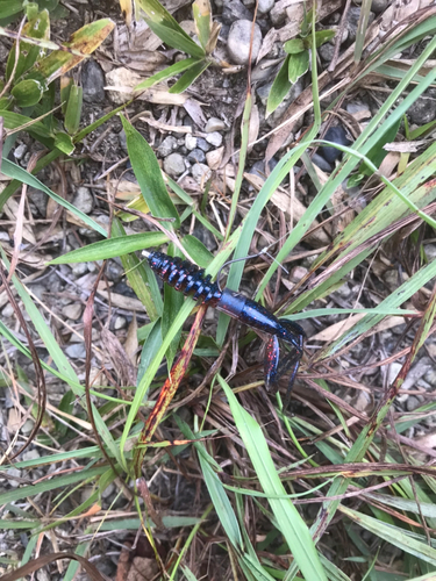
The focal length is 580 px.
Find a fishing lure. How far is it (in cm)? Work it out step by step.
Position in the image: (238, 311)
Edges: (144, 250), (299, 364)
Size in the image = √((299 - 144)² + (364 - 250)²) = 192 px
True size ≈ 8.5 cm
Distance from the camera = focal length × true size / size in the image = 580 × 8.5 / 192 = 25.7 cm
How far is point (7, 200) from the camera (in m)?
0.289
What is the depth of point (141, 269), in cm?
27.5
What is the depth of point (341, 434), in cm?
28.0
